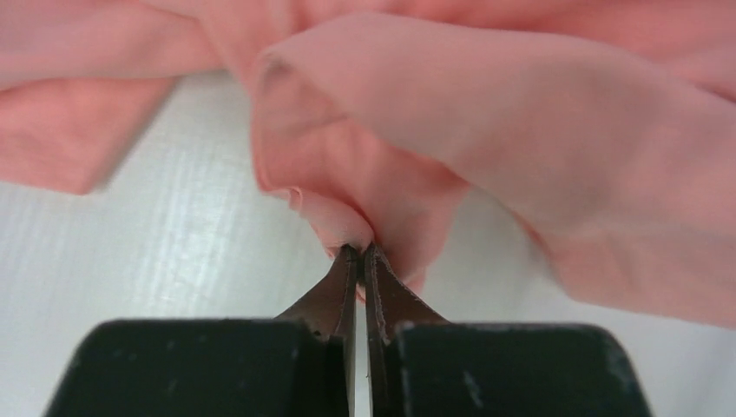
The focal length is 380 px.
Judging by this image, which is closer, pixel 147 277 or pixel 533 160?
pixel 533 160

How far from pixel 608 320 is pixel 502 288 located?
0.175ft

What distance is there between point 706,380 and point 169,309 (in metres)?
0.25

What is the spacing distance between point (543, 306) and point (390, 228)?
82mm

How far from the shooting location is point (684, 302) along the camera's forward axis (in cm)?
13.1

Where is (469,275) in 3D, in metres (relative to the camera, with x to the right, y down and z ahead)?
(0.045, 0.029, 0.164)

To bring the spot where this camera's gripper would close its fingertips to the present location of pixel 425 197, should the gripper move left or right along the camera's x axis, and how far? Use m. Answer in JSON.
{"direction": "right", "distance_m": 0.025}

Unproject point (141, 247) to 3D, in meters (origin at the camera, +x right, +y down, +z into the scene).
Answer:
(-0.091, 0.015, 0.151)

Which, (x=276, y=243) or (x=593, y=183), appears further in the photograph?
(x=276, y=243)

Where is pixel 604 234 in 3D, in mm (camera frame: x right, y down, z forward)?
(88, 9, 138)

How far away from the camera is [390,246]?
14.8cm

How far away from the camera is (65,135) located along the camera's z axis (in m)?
0.14

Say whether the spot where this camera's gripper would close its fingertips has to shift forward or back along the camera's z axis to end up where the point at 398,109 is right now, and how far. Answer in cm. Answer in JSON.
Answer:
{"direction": "back", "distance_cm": 2.4}

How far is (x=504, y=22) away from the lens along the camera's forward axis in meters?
0.14

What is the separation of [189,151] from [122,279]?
0.06 metres

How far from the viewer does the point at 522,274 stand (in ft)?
0.55

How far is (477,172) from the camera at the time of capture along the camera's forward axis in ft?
0.45

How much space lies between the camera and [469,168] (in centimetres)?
13.7

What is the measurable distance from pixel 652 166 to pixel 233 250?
0.500 feet

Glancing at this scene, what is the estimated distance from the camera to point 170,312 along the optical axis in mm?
154

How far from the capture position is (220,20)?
13.3cm

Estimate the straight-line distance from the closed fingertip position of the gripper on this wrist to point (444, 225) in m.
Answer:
0.04

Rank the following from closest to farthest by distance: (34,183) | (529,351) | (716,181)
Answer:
(529,351) < (716,181) < (34,183)

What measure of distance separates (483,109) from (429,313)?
0.07m

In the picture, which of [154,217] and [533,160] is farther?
[154,217]

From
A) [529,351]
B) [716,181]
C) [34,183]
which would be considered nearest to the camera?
[529,351]

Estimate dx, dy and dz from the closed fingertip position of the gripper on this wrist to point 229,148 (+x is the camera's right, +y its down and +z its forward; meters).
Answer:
(-0.054, -0.042, 0.002)
